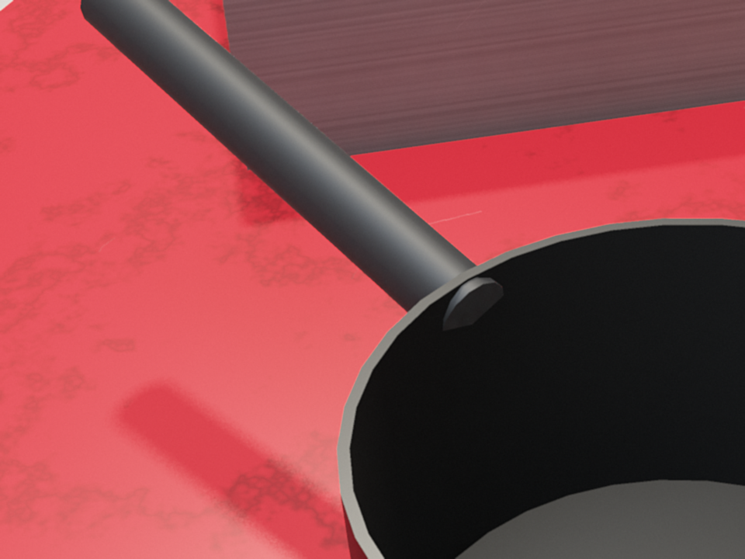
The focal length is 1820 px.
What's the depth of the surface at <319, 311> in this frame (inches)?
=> Maybe 24.5 inches.
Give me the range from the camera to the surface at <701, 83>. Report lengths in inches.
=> The depth is 27.5 inches.
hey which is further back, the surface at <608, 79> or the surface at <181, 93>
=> Probably the surface at <608, 79>.
